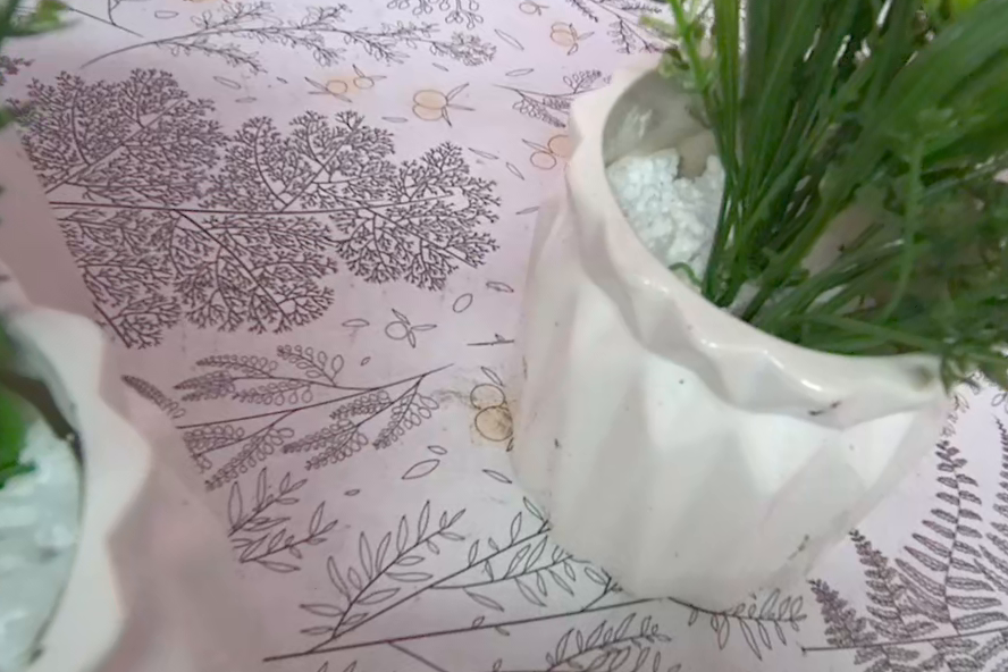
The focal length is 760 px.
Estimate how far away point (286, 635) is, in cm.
15.8
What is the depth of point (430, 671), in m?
0.159
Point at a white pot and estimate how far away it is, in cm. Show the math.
Location: (704, 448)
Edges: (537, 229), (833, 542)
Size in pixels = sqrt((833 - 537)^2 + (542 - 229)^2) = 431 px
True size ≈ 8.1 cm
Depth = focal length * true size / size in pixels = 760 * 8.1 / 431 = 14.3 cm
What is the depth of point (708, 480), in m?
0.136
